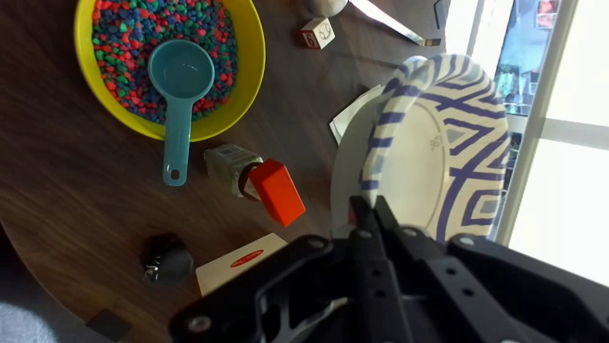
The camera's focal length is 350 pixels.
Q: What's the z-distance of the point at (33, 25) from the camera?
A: 312mm
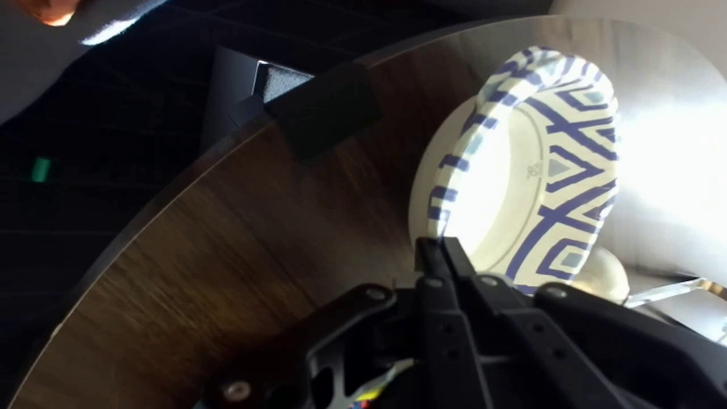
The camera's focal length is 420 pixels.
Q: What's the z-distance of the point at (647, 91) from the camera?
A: 305mm
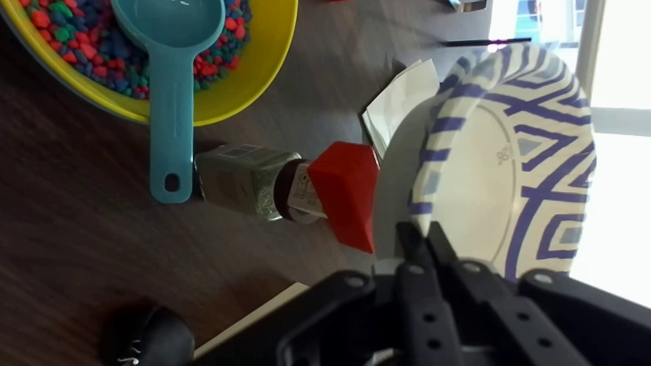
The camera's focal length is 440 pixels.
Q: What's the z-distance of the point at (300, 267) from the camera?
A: 465mm
